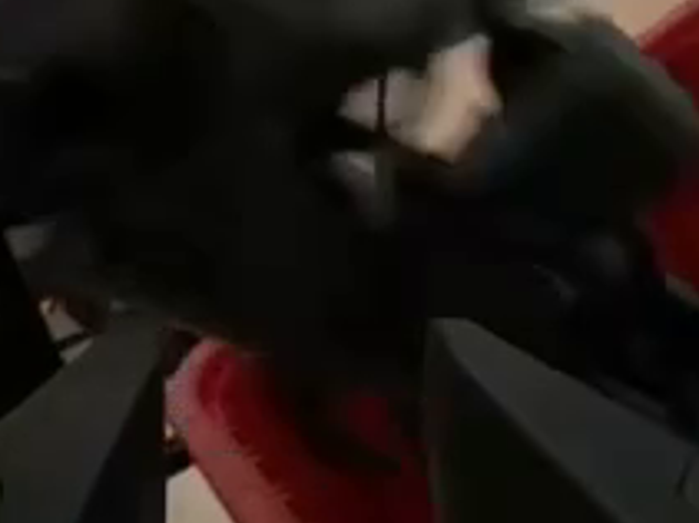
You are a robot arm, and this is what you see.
Operator: Estimate how far the spot at (269, 77) lies from the spot at (409, 213) in the physical scene.
(A) 0.063 m
(B) 0.104 m
Robot: A
Operator: Quick one: how much further out is the spot at (193, 514) than the spot at (597, 71)?
(A) 1.520 m
(B) 0.811 m
(C) 2.848 m
(D) 0.433 m
Robot: D
Operator: The spot at (488, 465) — depth?
(A) 0.090 m
(B) 0.137 m
Robot: A
Operator: Which one's nearer, the spot at (269, 77) or the spot at (409, 213)?
(A) the spot at (269, 77)
(B) the spot at (409, 213)
Robot: A
Operator: Can you tell how far the spot at (462, 352) is from the camera?
(A) 0.185 m
(B) 0.028 m
(C) 0.099 m
(D) 0.053 m
Robot: C
